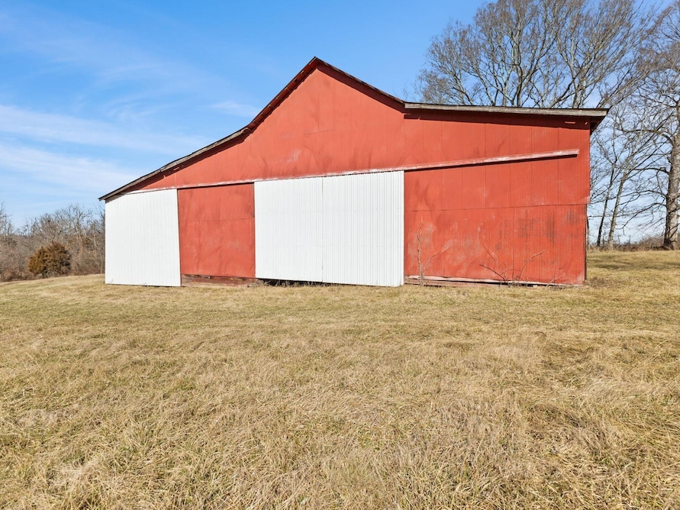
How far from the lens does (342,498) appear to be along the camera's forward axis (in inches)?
85.2

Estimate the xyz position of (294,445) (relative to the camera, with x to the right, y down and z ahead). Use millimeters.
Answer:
(-343, 1447, 2718)

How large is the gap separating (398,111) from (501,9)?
19.7 metres

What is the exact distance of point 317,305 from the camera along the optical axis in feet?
29.4

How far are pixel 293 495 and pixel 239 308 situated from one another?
7025 mm

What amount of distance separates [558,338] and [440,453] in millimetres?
3538

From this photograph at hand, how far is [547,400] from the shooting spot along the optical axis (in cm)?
335

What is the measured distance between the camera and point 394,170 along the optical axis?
35.8 feet

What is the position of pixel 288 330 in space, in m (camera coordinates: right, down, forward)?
(-0.90, 1.32, 6.30)

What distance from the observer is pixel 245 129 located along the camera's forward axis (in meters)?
12.7

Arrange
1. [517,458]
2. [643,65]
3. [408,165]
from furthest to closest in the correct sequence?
[643,65] > [408,165] > [517,458]

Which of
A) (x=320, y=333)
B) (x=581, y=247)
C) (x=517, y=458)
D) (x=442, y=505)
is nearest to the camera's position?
(x=442, y=505)

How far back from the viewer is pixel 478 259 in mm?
10055

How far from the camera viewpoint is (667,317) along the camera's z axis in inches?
241

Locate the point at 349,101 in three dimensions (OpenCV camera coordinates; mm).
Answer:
(313, -4915, 11438)

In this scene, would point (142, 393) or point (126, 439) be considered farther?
point (142, 393)

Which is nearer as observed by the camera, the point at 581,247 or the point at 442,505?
the point at 442,505

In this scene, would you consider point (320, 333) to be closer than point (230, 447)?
No

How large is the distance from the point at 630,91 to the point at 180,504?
31.1 meters

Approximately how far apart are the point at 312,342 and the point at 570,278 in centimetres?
734

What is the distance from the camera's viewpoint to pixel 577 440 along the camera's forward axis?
8.86 ft

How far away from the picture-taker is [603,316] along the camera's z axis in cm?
646

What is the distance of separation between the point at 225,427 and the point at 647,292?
9.81 meters
